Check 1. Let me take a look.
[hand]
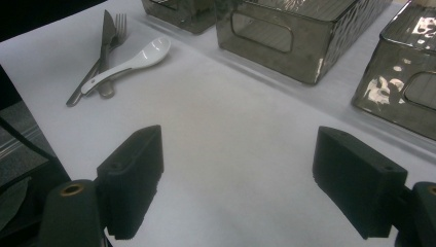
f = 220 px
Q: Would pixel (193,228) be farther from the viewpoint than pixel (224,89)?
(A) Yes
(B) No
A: B
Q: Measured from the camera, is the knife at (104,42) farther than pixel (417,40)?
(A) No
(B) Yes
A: B
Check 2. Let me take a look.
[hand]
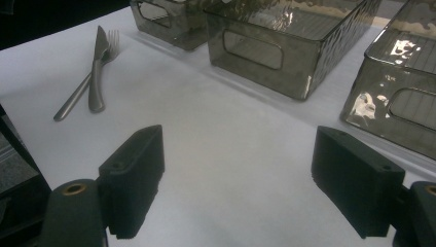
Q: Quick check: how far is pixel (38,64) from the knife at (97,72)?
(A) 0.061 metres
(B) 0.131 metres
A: B
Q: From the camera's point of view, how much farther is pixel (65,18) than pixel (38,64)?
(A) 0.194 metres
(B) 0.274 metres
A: A
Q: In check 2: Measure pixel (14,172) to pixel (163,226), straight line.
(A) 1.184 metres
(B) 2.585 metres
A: A
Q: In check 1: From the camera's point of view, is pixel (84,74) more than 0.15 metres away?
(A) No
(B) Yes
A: B
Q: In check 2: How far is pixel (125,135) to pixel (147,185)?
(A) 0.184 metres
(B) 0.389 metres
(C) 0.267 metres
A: A
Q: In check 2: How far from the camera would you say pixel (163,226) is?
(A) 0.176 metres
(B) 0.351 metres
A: A
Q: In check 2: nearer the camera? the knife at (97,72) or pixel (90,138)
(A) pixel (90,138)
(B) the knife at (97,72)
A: A
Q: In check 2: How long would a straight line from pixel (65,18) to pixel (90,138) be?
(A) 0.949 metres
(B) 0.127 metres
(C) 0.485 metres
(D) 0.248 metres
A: C
